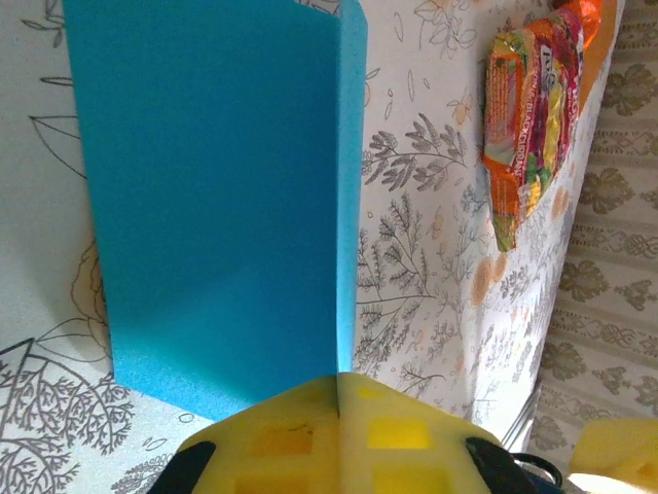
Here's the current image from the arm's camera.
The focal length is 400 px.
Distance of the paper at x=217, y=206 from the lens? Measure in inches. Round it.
Around 4 in.
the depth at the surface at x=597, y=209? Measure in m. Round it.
I'd say 0.59 m.
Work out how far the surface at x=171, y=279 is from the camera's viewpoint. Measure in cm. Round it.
It's roughly 10 cm from the lens.
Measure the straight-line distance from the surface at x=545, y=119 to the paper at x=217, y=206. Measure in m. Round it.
0.22 m or so.
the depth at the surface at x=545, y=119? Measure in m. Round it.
The surface at x=545, y=119 sits about 0.24 m away.
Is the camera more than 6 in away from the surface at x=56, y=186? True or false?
False
